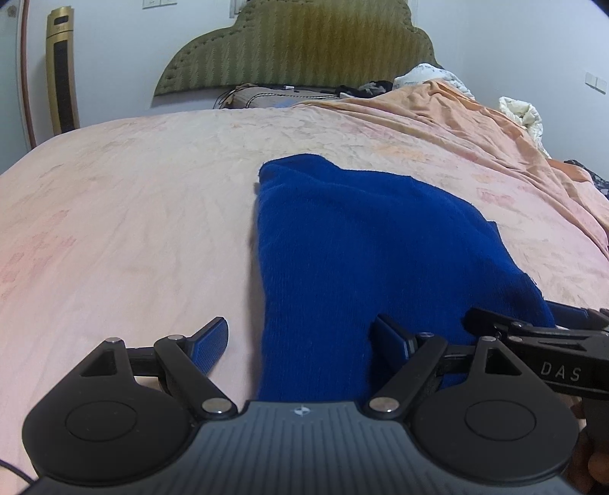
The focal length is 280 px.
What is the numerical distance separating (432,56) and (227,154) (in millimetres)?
2016

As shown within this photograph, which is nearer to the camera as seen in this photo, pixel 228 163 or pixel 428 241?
pixel 428 241

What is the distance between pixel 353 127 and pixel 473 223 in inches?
15.81

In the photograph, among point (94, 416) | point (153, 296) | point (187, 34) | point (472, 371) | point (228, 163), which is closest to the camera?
point (94, 416)

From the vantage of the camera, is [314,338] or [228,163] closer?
[314,338]

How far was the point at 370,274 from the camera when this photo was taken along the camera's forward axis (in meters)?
0.162

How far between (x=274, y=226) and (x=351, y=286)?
0.069 m

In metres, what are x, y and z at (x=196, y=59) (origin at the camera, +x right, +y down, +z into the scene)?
(-0.509, -0.930, 1.076)

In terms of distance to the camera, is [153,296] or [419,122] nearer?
[153,296]

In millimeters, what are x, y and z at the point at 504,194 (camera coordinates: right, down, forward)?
(331, -94, 373)

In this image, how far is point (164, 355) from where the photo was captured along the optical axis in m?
0.081

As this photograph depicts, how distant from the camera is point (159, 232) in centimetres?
22.9

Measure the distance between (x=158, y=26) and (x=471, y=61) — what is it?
2.221 meters

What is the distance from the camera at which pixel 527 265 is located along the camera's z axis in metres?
0.236

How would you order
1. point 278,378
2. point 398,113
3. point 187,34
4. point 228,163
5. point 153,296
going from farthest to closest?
point 187,34, point 398,113, point 228,163, point 153,296, point 278,378

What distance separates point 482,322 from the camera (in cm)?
13.1

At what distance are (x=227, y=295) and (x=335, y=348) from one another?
8.8 centimetres

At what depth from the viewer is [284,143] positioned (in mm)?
435

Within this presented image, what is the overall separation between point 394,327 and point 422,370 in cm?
4.4

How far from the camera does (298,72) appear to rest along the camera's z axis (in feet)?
4.375

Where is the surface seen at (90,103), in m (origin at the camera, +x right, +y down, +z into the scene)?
(-1.037, -0.732, 0.969)

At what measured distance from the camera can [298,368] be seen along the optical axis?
0.377 ft

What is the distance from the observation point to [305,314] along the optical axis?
13.5 centimetres
